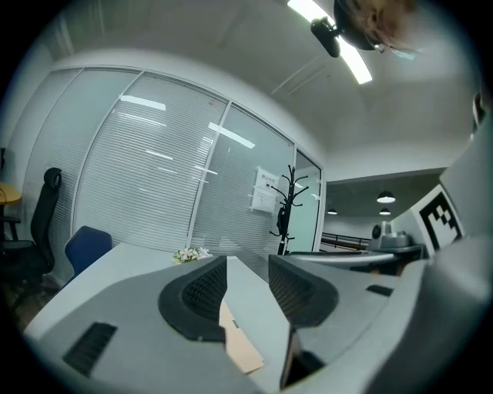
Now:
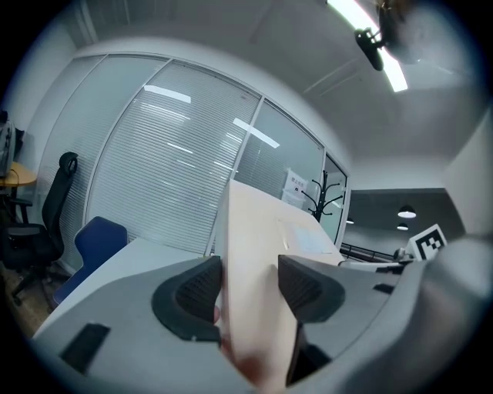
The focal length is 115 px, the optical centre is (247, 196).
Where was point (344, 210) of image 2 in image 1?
[321, 201]
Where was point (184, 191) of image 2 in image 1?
[160, 196]
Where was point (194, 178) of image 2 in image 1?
[168, 183]
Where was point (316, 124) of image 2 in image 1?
[286, 122]
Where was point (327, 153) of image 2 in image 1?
[298, 149]
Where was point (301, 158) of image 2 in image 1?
[271, 155]
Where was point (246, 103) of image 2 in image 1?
[214, 109]
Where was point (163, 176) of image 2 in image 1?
[140, 184]
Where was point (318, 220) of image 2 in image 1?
[289, 212]
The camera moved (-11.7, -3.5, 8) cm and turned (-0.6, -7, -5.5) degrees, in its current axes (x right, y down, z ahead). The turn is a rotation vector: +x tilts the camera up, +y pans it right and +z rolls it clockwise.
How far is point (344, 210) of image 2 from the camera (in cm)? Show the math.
Same point in image 1: (321, 201)
Lens distortion: too large to triangulate
Estimated depth ≈ 165.0 cm
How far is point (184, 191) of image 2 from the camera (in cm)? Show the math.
Same point in image 1: (160, 196)
Lens distortion: too large to triangulate
Estimated depth ≈ 75.9 cm
